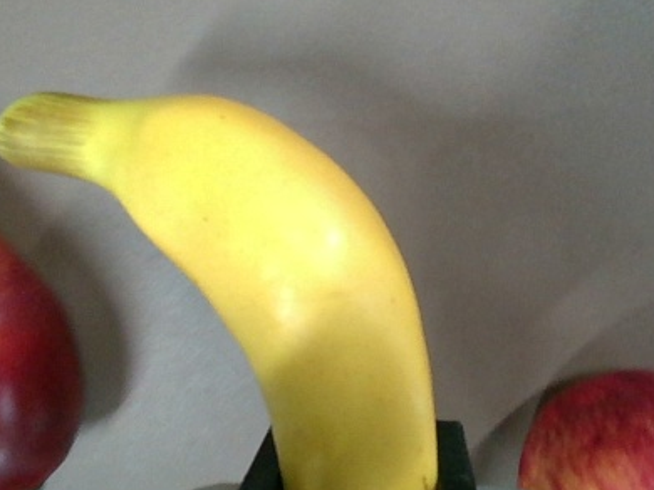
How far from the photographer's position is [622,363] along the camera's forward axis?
0.686 feet

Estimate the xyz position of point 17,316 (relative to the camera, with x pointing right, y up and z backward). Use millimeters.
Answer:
(-89, -21, -200)

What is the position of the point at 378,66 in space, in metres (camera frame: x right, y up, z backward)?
(0.016, 0.056, -0.201)

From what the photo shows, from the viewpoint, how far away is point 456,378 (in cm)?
22.0

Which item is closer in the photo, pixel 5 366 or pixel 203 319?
pixel 5 366

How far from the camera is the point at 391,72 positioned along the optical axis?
200mm

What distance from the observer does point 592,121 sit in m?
0.193

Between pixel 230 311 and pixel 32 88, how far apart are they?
13.4 centimetres

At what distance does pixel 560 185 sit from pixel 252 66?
10.4cm

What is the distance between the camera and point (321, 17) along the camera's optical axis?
0.200 metres

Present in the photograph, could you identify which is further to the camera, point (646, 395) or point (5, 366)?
point (5, 366)

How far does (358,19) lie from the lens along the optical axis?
198 mm

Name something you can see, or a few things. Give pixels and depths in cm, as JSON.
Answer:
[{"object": "banana", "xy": [314, 286], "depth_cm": 12.2}]

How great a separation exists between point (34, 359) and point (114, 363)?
0.135ft

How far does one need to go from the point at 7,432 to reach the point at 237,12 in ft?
0.461

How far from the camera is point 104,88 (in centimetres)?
21.6

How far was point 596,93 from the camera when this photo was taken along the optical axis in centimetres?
19.1

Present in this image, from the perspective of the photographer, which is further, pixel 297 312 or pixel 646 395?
pixel 646 395
